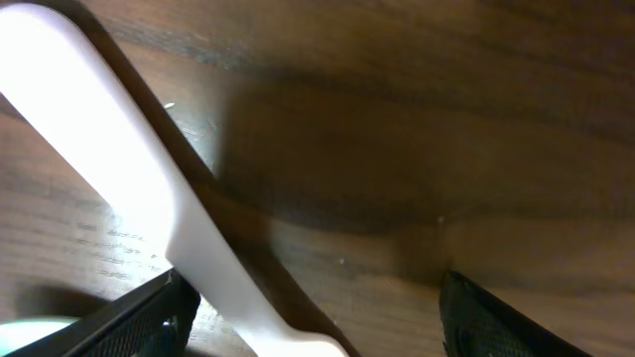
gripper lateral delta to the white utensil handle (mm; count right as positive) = -58
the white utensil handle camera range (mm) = 73
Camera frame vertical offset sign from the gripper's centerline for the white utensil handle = up
